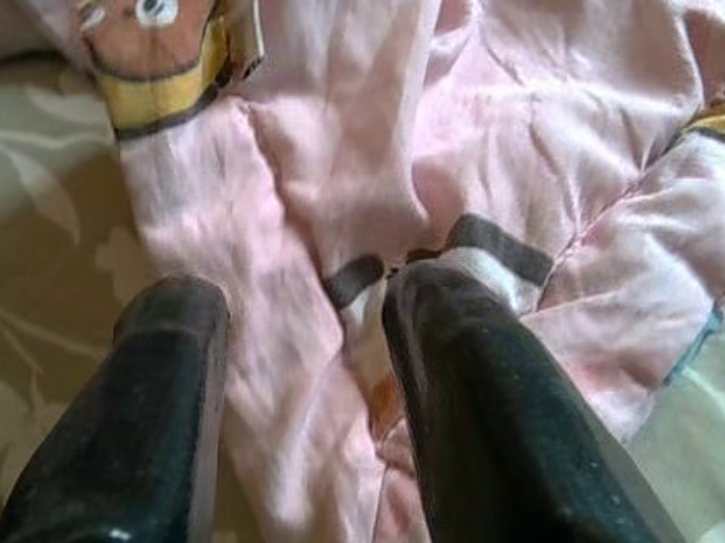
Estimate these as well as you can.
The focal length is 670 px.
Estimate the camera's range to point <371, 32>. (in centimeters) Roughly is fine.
22 centimeters
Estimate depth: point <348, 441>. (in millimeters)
174 millimeters
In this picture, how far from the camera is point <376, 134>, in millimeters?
203 millimeters
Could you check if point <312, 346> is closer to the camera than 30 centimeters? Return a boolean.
True
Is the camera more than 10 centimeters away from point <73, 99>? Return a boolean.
True
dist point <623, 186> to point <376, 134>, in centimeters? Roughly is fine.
8 centimeters
